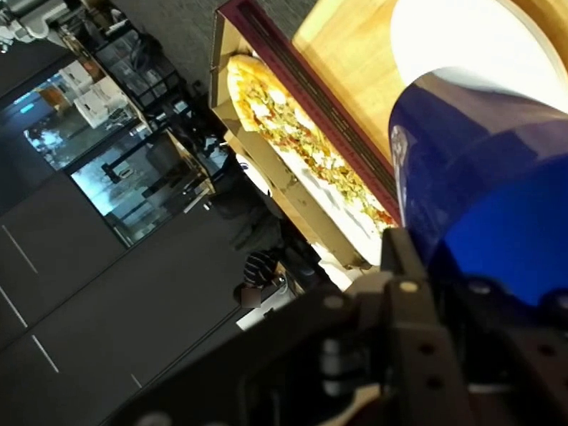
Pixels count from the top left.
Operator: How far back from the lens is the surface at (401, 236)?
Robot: ~15.9 centimeters
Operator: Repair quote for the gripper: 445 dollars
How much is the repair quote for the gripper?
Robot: The repair quote is 445 dollars.
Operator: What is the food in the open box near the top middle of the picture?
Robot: It is a pizza with assorted toppings.
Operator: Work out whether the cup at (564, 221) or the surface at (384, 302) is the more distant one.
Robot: the cup at (564, 221)
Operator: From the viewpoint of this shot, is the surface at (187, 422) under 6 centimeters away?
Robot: no
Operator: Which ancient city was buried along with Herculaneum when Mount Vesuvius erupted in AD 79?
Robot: Pompeii
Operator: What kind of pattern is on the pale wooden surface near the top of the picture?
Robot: Light wood grain
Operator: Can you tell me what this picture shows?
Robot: A gripper's view, turned sideways, shows a shiny blue cup up close beside a wooden surface and an open box of pizza, with a dim room and lit windows or screens behind.
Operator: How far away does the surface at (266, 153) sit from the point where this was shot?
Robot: ~108.3 centimeters
